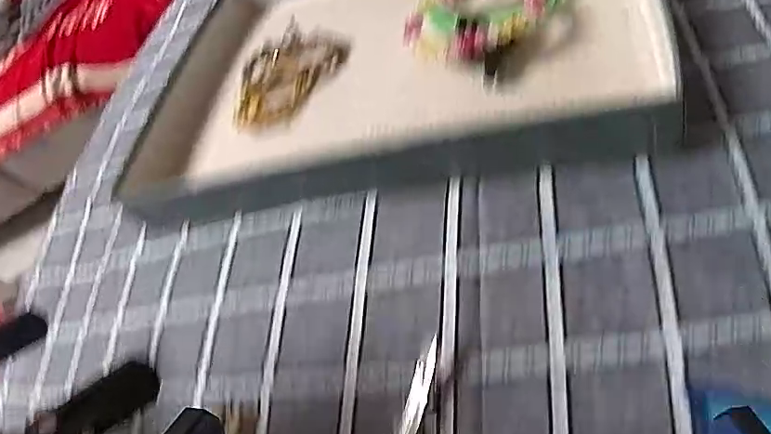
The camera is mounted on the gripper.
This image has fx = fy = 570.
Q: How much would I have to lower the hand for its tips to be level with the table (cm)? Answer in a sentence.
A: I'd estimate 5.8 cm.
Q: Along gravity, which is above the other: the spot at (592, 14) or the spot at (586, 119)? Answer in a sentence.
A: The spot at (586, 119) is higher.
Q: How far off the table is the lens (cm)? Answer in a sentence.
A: The camera is at 18.1 cm.
